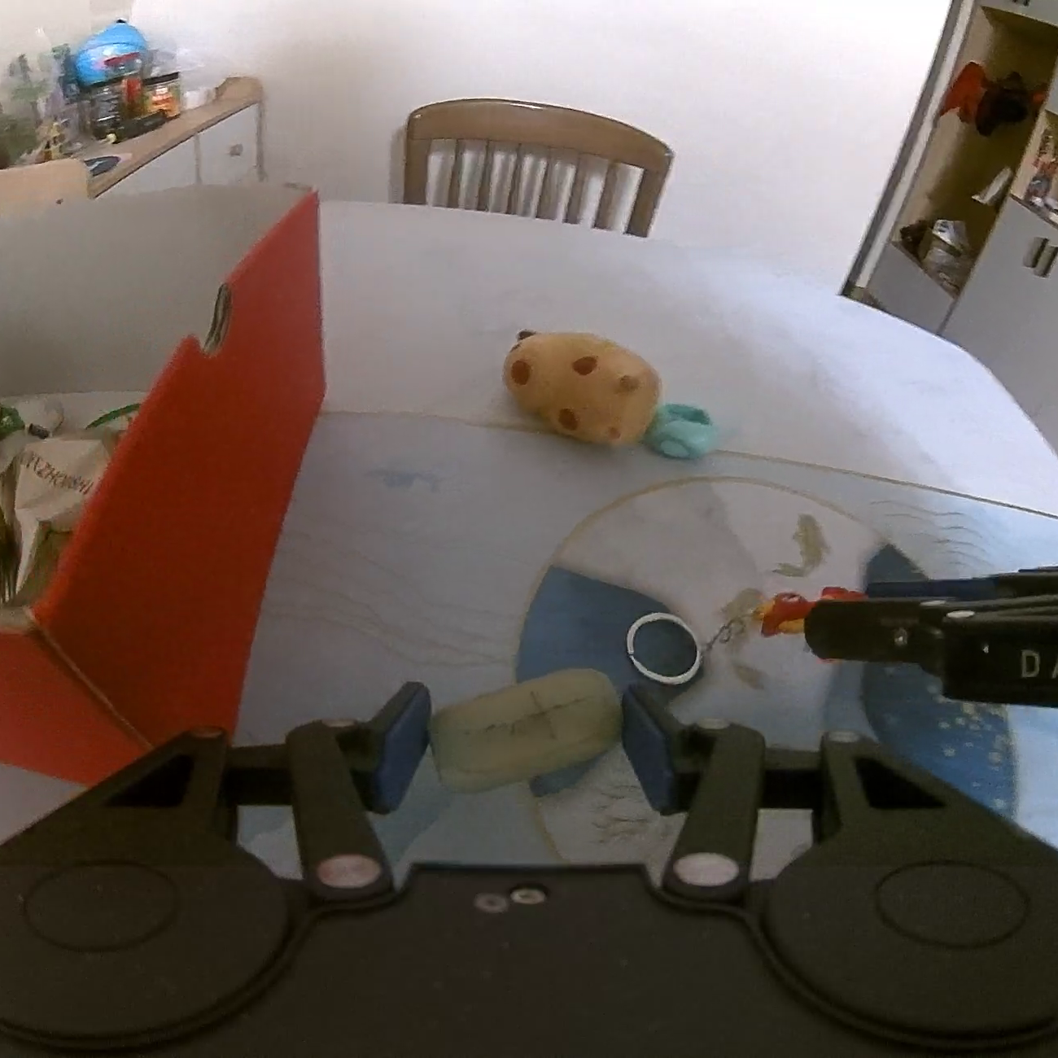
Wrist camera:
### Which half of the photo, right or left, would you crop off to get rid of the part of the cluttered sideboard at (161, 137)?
Left.

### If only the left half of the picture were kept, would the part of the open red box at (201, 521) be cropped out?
No.

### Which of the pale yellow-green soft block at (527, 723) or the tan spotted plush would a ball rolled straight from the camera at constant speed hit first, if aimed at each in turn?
The pale yellow-green soft block.

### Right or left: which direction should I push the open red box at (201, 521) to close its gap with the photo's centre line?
Right.

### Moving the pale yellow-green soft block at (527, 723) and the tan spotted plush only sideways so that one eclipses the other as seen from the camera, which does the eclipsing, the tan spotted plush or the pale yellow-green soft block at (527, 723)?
The pale yellow-green soft block.

